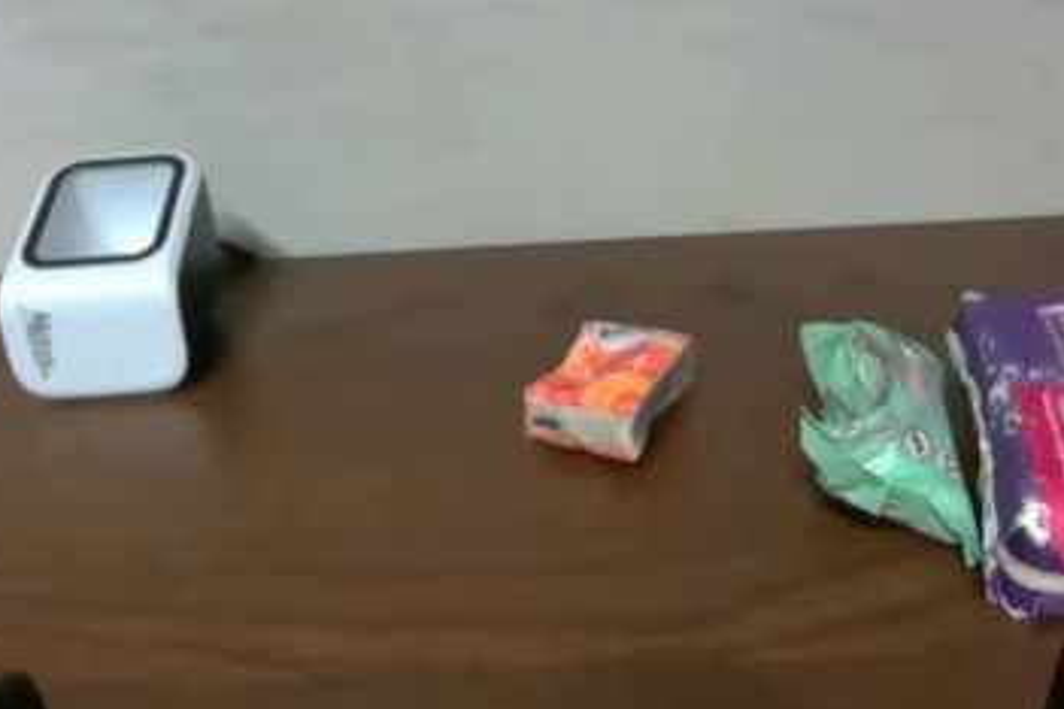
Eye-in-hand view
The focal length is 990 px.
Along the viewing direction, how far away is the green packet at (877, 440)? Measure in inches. 13.9
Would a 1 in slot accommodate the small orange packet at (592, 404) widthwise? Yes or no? No.
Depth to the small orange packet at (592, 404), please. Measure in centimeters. 40.0
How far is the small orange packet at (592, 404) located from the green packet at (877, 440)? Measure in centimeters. 11.1
